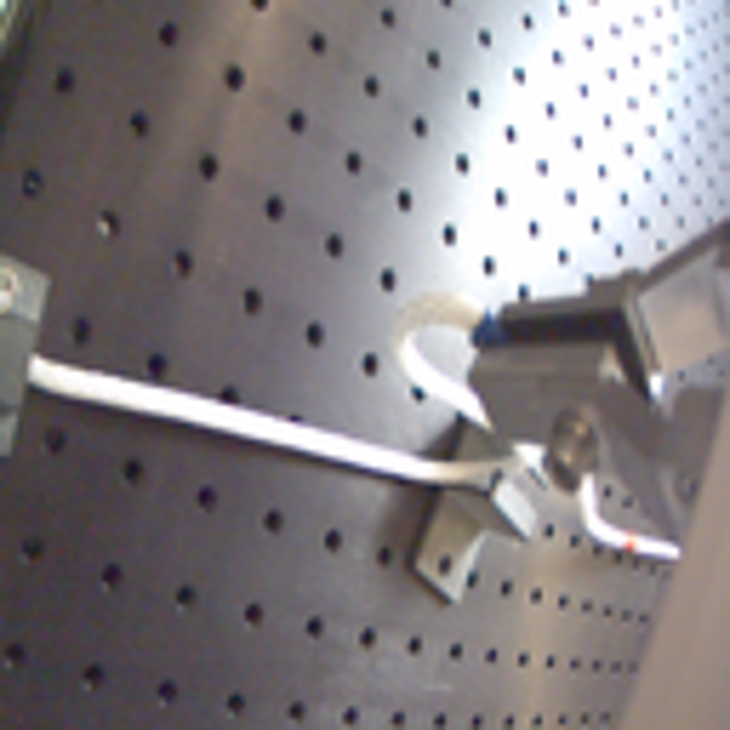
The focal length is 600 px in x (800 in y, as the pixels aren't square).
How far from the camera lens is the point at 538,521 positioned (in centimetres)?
27.8

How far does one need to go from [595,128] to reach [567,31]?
43 mm

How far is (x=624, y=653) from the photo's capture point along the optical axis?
337mm

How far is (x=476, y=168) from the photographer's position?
0.246m

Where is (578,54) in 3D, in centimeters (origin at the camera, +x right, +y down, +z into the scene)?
(11.2, -12.8, 29.3)

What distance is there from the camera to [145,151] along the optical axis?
0.166 m

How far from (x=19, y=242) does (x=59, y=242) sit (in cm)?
1.2

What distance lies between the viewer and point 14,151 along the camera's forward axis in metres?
0.143

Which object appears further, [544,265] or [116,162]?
[544,265]

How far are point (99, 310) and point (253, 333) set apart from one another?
50 mm

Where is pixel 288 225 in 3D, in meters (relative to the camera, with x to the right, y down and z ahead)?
(-0.027, -0.036, 0.195)

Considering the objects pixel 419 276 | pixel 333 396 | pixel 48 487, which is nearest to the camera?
pixel 48 487

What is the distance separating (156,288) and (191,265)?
0.044 ft

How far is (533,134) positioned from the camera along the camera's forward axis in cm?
26.9

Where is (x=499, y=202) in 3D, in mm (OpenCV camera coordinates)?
(58, -57, 263)

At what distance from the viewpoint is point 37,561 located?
15.0 centimetres

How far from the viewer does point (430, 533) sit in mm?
231

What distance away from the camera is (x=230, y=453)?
18.5cm

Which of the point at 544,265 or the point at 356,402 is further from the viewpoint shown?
the point at 544,265

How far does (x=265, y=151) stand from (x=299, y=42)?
0.110 feet

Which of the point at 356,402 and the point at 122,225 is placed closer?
the point at 122,225

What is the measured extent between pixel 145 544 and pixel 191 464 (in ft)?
0.077

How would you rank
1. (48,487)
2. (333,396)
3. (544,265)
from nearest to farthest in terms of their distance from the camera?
(48,487)
(333,396)
(544,265)
